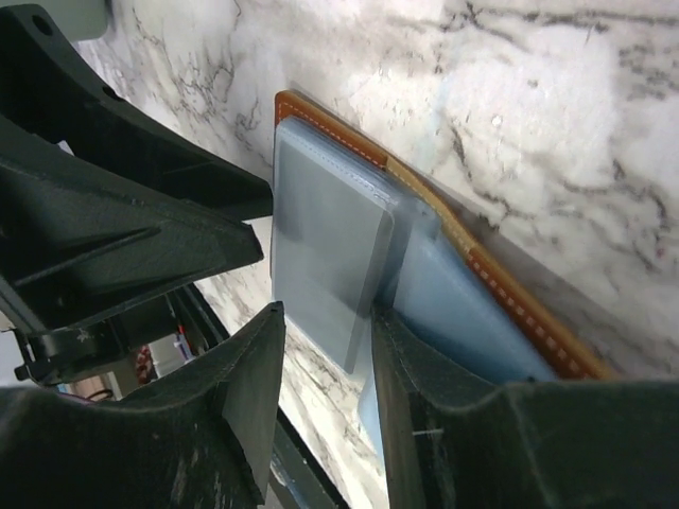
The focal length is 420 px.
Q: Find: distance between gripper tips and the tan leather wallet at (571, 360).
A: 80 mm
